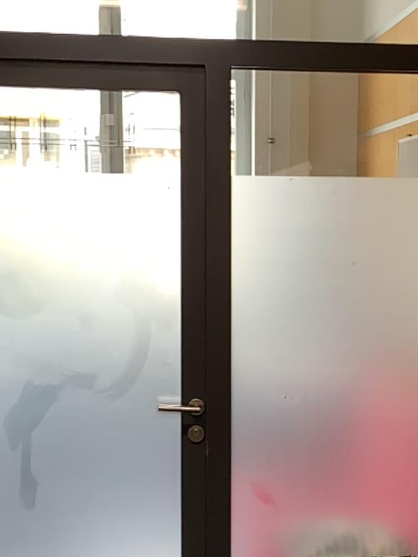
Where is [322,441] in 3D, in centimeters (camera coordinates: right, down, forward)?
(36, 52, 366)

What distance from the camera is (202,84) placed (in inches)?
140

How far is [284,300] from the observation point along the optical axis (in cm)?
362

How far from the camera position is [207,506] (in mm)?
3628

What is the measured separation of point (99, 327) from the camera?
11.9 ft

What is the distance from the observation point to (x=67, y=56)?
3573mm

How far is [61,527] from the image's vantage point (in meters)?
3.64

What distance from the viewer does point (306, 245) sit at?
3625 millimetres

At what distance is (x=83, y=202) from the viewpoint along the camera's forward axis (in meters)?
3.62

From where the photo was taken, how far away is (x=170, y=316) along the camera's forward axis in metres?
3.61
